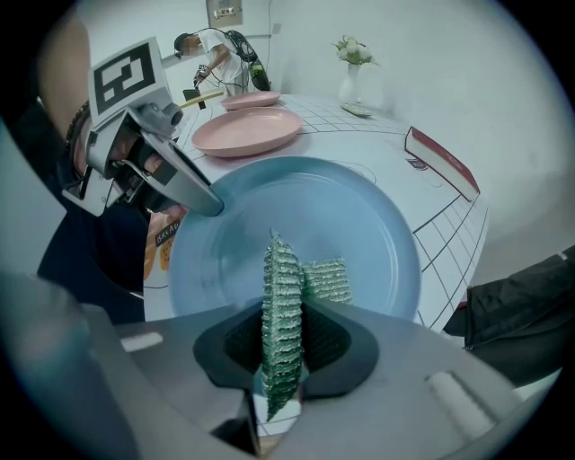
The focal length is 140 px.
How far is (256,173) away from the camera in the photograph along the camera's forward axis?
170 mm

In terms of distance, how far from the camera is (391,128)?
1.191ft

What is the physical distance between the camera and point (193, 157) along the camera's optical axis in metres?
0.239

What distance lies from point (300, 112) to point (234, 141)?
0.273m

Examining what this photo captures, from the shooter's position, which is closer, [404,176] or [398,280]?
[398,280]

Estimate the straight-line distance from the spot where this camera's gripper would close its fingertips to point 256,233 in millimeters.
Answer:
72

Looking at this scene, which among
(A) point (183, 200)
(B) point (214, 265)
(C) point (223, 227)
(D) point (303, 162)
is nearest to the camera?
(A) point (183, 200)

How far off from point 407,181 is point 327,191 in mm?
199

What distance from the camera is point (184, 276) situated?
0.110 meters

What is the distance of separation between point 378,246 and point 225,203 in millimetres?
189

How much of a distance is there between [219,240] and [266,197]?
78mm

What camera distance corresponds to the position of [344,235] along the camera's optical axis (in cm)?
14.9

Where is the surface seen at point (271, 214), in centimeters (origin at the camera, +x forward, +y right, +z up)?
(16.2, -1.8, 2.0)

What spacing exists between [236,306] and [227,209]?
0.379 feet

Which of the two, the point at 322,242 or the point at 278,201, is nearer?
the point at 322,242

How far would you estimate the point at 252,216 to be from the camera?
0.159 metres

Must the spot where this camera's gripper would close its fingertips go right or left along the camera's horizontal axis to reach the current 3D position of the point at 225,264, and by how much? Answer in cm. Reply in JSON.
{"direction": "left", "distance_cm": 5.6}

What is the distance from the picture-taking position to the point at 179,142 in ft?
0.949

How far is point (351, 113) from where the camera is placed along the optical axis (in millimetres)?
398

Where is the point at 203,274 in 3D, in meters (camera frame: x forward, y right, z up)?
(0.122, -0.084, -0.044)

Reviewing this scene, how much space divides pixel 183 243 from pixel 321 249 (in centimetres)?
14.4

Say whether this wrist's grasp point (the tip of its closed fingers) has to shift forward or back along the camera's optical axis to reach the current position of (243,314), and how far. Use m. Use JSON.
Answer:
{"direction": "back", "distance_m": 0.033}

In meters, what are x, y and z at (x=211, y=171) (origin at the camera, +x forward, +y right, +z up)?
(0.212, -0.133, 0.106)

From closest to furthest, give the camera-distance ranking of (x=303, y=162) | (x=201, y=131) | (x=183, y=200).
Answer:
1. (x=183, y=200)
2. (x=303, y=162)
3. (x=201, y=131)

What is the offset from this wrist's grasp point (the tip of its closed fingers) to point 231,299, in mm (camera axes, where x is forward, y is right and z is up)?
(11, -46, -13)

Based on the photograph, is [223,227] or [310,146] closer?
[223,227]

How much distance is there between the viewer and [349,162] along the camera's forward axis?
22.7cm
